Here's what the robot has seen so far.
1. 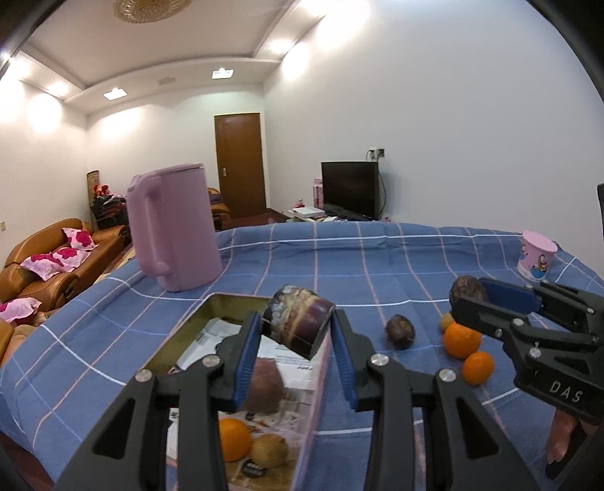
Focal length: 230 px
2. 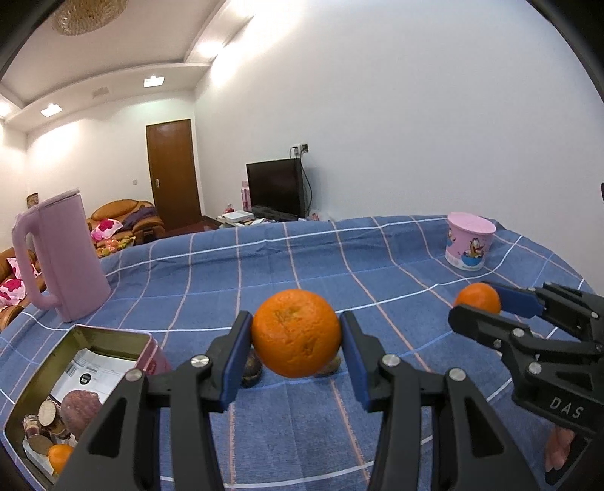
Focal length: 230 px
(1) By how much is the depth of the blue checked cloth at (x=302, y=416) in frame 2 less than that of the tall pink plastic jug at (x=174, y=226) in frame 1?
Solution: 0.186 meters.
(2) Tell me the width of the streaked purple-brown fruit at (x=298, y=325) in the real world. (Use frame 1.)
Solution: Roughly 0.032 meters.
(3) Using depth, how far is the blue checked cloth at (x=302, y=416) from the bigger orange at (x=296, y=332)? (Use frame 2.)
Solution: Roughly 0.105 meters.
